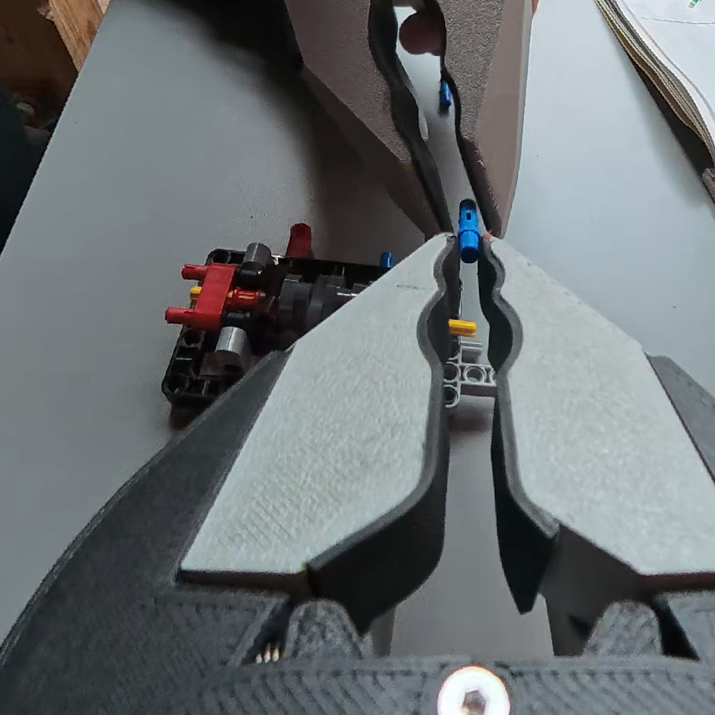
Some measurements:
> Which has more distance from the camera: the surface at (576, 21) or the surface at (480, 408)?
surface at (576, 21)
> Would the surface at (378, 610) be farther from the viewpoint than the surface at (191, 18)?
nope
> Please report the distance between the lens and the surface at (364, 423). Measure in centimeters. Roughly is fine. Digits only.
9
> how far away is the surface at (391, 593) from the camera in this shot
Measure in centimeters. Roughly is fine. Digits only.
8
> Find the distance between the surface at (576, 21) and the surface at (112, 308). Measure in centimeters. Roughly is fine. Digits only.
28
